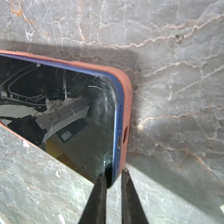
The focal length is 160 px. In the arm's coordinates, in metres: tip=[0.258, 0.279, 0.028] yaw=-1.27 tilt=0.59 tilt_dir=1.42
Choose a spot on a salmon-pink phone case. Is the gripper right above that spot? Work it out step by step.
Salmon-pink phone case: at (127, 97)
Where the gripper would land: (112, 180)
Error right in the image ≈ 0.006 m
Error up in the image ≈ 0.049 m
Image right, in the arm's axes = (cos(yaw), sin(yaw)) = (cos(-1.27), sin(-1.27)) = (0.296, -0.955)
Image up, in the arm's axes = (-sin(yaw), cos(yaw)) = (0.955, 0.296)
Move = error right · image right + error up · image up = 0.006 · (0.296, -0.955) + 0.049 · (0.955, 0.296) = (0.049, 0.009) m
Goal = tip + move = (0.258, 0.279) + (0.049, 0.009) = (0.307, 0.288) m
Length of the move = √(0.049² + 0.009²) = 0.050 m
Lined up (within 0.02 m)? 0.050 ≥ 0.02, so no
